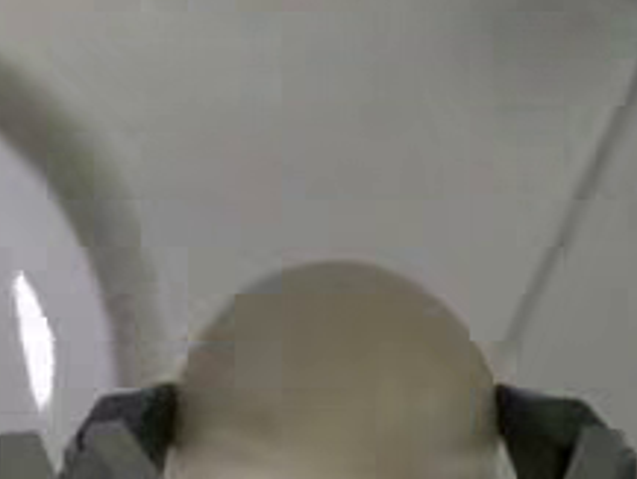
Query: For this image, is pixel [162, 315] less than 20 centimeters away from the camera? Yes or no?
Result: no
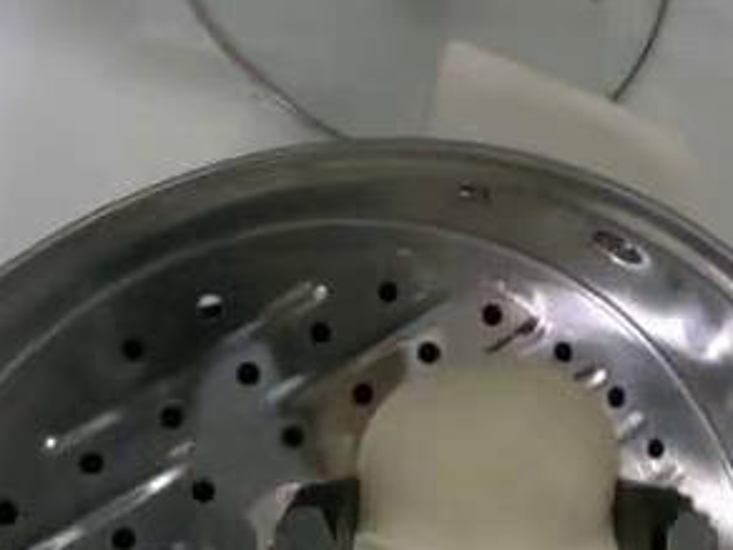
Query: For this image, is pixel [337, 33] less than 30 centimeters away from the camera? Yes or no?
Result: no
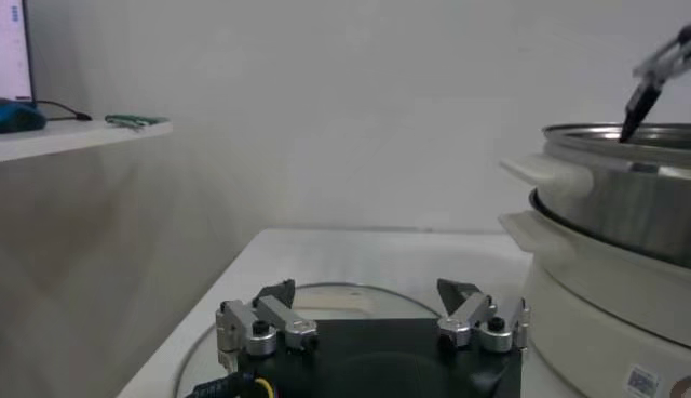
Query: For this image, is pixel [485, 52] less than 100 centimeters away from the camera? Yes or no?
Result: yes
